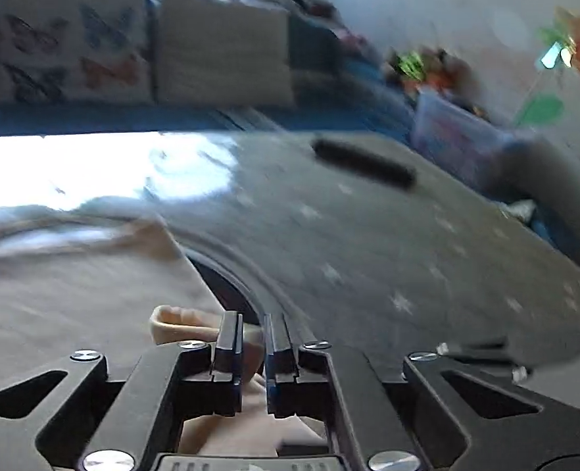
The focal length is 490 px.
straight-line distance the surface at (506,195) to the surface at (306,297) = 1448 mm
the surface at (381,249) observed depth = 522 mm
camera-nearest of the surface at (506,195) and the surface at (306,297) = the surface at (306,297)
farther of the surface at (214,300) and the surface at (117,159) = the surface at (117,159)
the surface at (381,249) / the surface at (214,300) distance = 217 mm
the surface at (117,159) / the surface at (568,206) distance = 1573 mm
